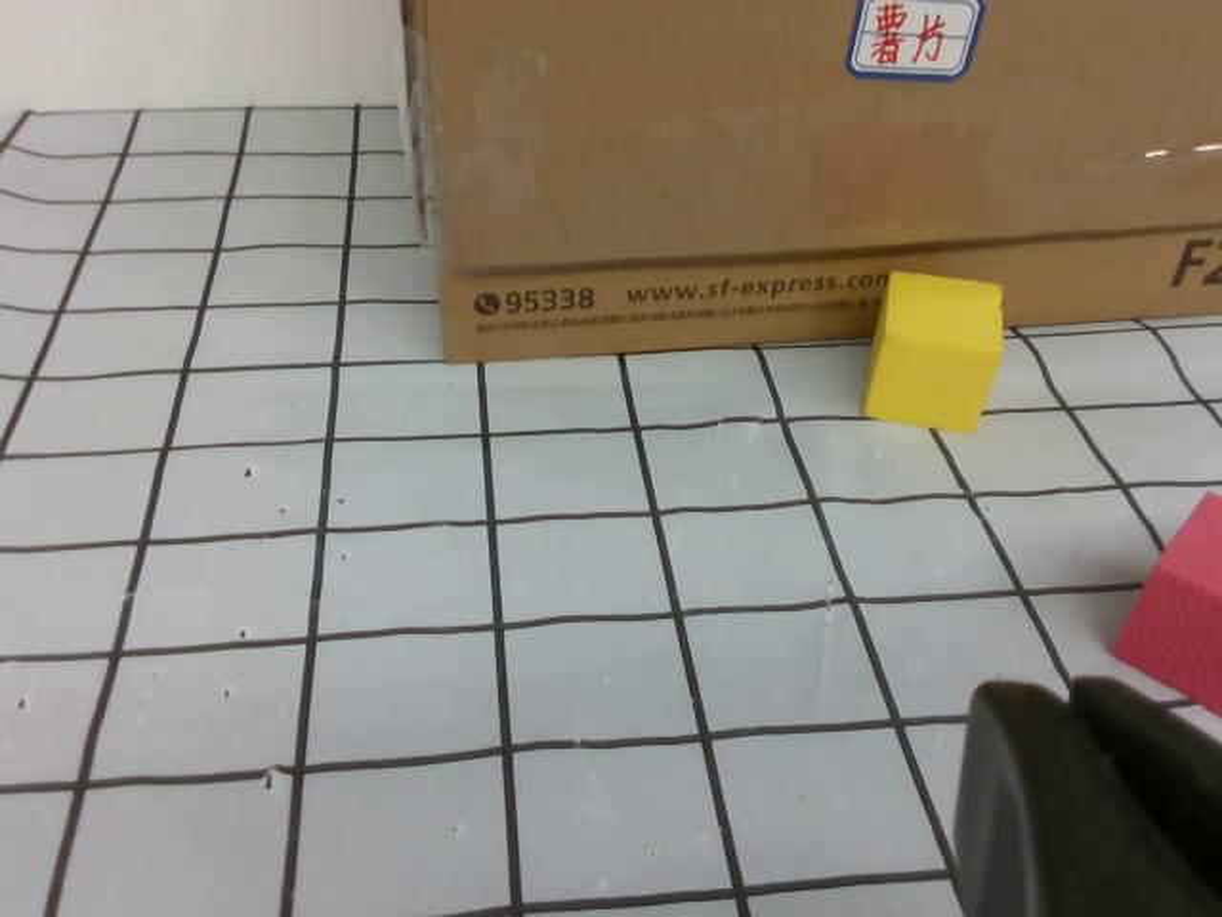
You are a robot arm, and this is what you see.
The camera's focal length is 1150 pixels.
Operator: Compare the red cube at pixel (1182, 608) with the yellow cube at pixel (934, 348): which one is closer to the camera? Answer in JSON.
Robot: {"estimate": "red cube"}
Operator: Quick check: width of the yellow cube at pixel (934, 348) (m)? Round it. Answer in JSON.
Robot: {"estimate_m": 0.04}
